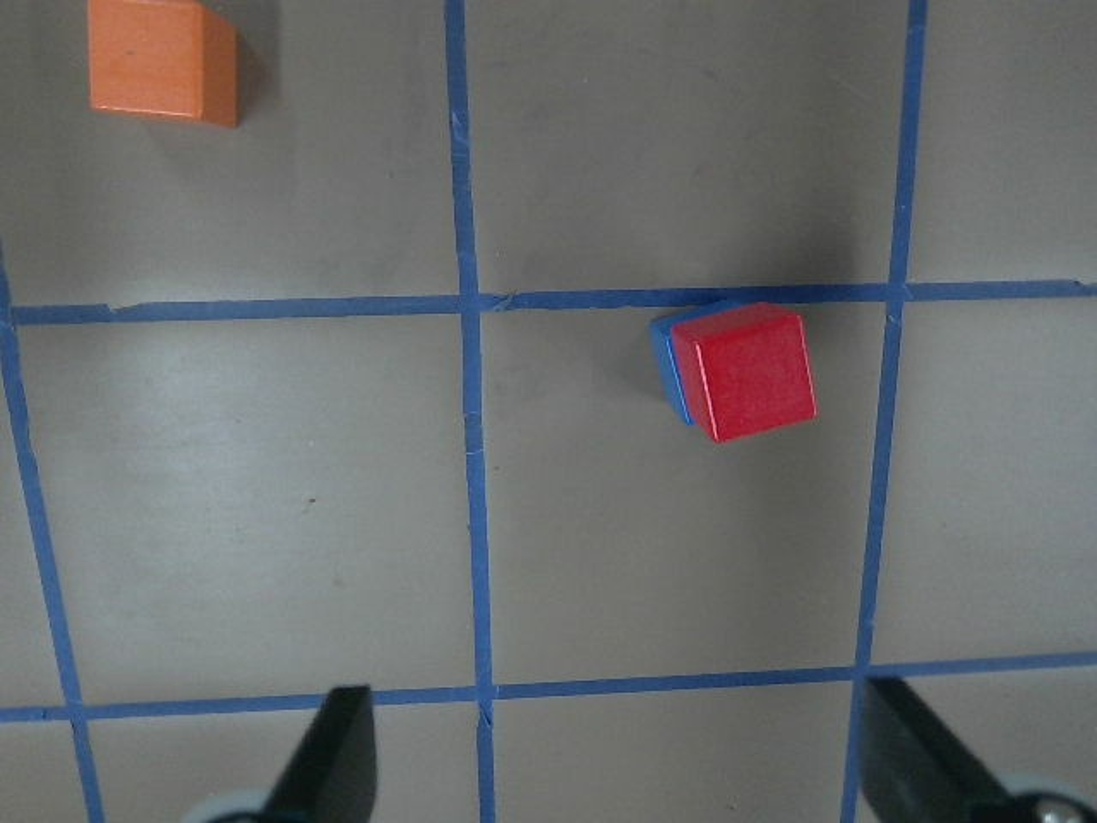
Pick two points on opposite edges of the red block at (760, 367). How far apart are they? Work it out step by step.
Actual size ≈ 5.9 cm
Opposite edges: (682, 386), (807, 356)
Apparent size = √((807 − 682)² + (386 − 356)²) = 129 px
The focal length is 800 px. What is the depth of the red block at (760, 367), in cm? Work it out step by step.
Depth = focal length × actual size ÷ apparent size = 800 × 5.9 ÷ 129 = 36.6 cm
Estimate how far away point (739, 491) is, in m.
0.470
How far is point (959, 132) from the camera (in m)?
0.427
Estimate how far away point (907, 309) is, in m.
0.449
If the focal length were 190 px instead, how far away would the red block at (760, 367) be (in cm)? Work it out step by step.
Depth = focal length × actual size ÷ apparent size = 190 × 5.9 ÷ 129 = 8.7 cm
